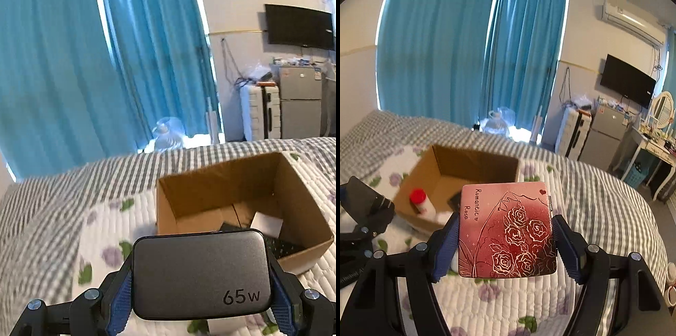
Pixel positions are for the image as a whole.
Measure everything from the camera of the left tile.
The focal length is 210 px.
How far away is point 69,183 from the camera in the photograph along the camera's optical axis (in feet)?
1.973

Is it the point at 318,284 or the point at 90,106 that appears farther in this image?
the point at 90,106

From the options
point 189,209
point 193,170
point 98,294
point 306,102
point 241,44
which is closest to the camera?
point 98,294

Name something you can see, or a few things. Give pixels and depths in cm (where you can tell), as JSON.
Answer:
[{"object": "grey charger block", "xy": [200, 274], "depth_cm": 8.0}, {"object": "open cardboard box", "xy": [205, 191], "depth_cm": 36.0}, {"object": "quilt", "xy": [328, 293]}]

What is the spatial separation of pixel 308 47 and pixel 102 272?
228.3cm

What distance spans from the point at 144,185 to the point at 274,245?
32.9 centimetres

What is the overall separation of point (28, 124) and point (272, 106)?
1702 millimetres

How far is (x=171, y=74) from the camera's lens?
2005mm

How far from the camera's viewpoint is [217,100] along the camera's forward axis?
2.005 m

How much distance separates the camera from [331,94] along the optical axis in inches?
58.31

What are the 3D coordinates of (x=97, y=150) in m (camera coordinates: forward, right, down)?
(1.534, -0.535, -0.143)

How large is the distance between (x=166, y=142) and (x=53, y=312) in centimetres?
155.9

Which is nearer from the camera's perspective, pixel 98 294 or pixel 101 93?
pixel 98 294

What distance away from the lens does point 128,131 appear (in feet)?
6.982

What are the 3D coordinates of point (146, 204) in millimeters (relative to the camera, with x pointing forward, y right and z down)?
(446, -47, 78)

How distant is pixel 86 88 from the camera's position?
1.431 m

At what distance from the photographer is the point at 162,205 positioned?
31.7 cm

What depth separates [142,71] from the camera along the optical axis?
200.6cm
